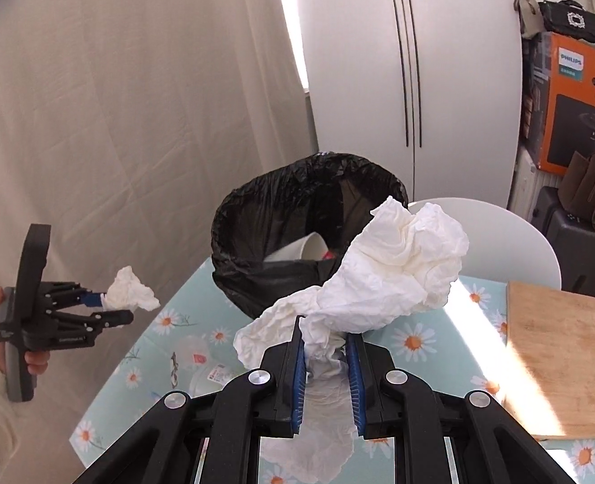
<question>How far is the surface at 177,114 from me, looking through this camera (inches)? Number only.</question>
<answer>26.4</answer>
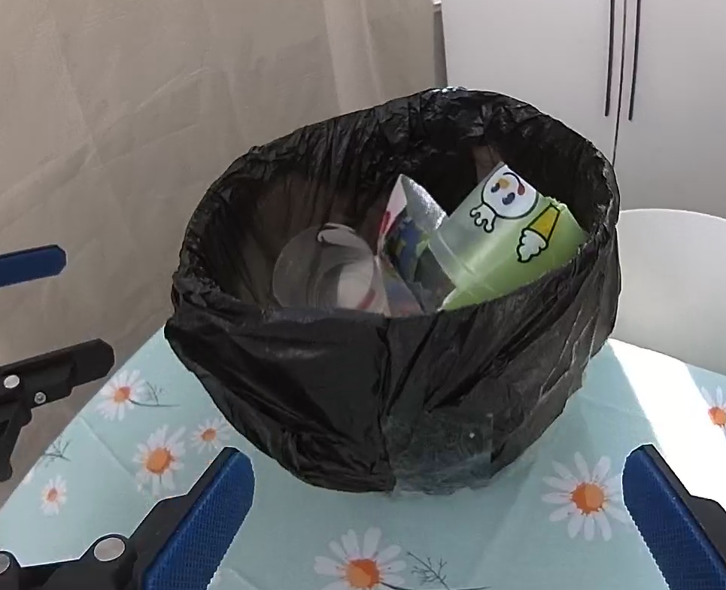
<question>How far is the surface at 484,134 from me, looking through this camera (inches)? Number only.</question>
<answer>12.2</answer>
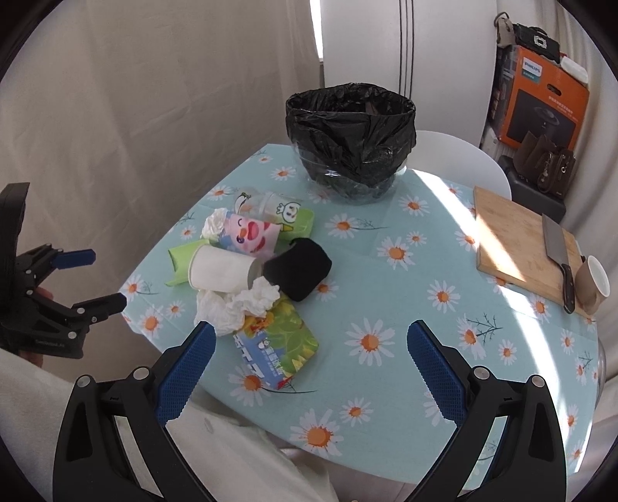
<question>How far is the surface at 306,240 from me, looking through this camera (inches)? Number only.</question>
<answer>12.9</answer>
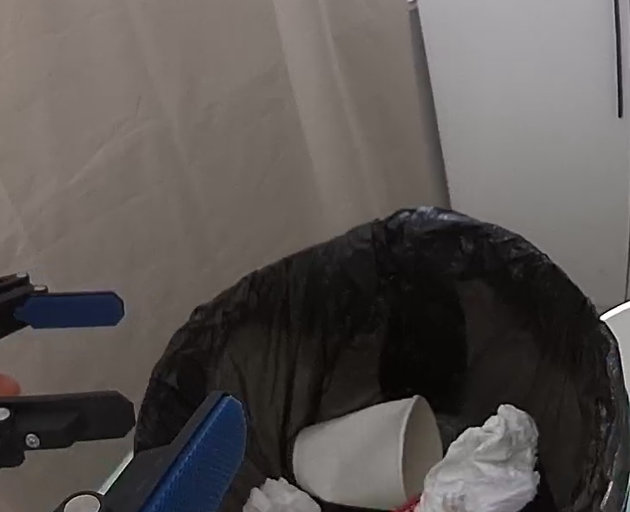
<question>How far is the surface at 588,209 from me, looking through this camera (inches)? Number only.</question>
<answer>46.6</answer>
